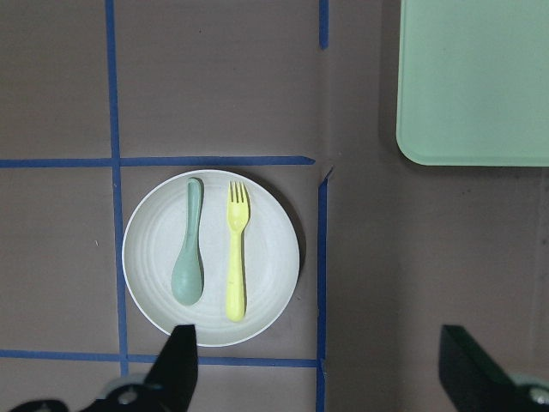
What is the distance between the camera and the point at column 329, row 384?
~19.1 in

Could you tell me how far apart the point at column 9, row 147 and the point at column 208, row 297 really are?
~11.8 in

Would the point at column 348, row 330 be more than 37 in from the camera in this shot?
no

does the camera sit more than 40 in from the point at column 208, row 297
no

